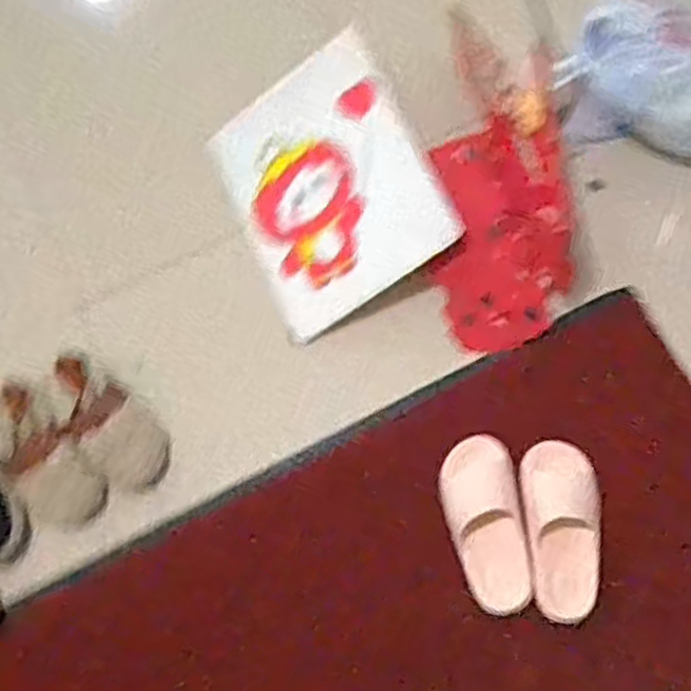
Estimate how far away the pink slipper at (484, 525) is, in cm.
117.8
